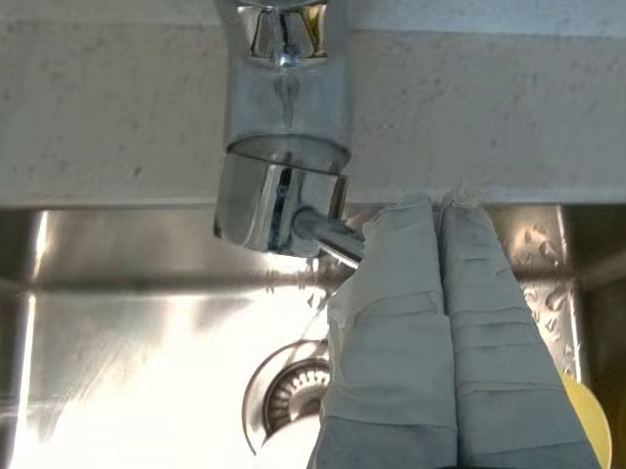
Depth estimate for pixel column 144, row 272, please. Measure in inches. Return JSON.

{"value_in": 16.5}

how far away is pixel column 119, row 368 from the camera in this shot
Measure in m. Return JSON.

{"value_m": 0.440}

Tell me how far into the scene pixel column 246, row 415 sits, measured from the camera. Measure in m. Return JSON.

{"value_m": 0.429}

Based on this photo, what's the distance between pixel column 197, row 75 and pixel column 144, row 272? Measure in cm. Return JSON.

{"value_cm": 19.7}

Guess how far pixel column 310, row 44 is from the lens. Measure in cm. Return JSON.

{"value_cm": 18.9}

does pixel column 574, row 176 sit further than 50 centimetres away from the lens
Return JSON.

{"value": false}

